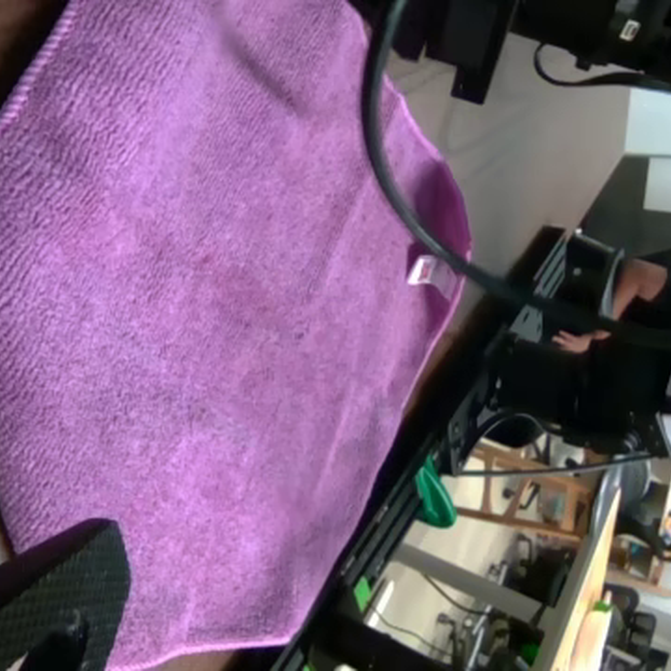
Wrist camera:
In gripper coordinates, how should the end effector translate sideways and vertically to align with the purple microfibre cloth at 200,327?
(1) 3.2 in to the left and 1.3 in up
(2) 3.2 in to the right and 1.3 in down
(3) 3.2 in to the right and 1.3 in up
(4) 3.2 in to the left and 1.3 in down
4
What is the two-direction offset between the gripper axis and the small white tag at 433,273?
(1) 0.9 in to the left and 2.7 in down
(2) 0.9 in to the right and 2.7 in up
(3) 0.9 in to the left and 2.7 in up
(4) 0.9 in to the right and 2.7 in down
4
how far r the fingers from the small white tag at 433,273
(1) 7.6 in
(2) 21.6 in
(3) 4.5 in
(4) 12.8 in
4
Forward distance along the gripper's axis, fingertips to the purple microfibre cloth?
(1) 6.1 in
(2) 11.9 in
1
